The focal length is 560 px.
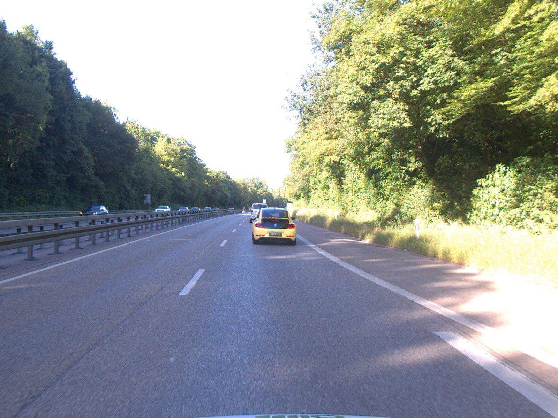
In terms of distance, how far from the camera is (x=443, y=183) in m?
29.3

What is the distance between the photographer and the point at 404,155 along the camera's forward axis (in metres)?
34.4

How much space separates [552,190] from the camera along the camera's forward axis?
17909 mm

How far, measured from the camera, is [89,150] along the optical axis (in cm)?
7363

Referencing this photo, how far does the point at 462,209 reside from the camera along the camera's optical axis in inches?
1025

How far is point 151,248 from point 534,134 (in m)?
15.3

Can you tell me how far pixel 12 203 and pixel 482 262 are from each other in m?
52.0

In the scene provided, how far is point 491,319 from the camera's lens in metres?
8.09

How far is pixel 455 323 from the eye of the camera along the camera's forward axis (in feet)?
25.5

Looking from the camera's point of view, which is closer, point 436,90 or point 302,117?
point 436,90

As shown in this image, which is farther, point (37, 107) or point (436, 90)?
point (37, 107)

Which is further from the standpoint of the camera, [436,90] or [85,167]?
[85,167]

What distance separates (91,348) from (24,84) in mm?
49959

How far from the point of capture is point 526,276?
12.8 meters

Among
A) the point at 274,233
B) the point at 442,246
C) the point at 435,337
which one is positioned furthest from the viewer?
the point at 274,233

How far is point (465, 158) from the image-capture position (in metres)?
25.9

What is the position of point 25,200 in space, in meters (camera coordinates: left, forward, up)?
(26.25, 57.83, 0.86)

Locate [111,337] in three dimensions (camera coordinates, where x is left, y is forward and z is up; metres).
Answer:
(1.92, 6.46, -1.41)

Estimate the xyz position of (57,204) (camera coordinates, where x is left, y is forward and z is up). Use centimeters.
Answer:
(2583, 6535, 52)

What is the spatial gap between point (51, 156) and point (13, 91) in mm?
16428

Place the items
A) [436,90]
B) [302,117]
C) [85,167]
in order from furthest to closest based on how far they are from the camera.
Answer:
[85,167]
[302,117]
[436,90]

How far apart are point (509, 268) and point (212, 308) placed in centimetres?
832

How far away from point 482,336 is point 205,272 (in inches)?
291
